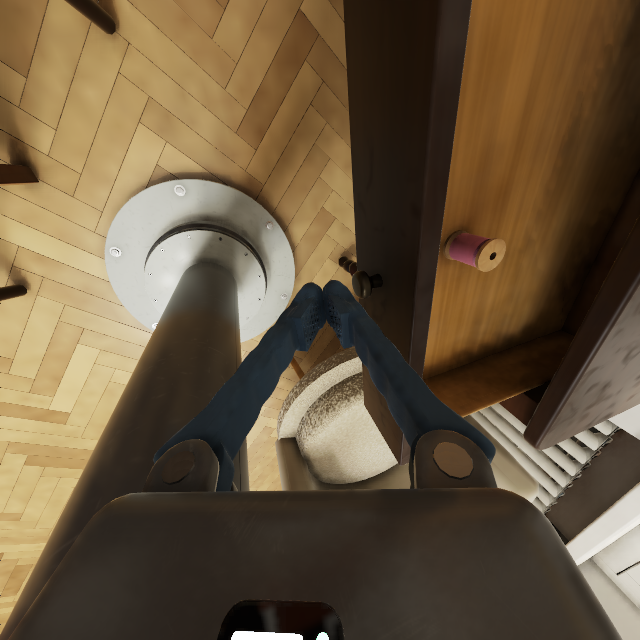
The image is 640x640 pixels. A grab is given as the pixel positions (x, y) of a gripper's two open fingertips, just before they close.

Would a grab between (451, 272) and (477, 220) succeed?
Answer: Yes

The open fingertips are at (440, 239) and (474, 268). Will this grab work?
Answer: Yes

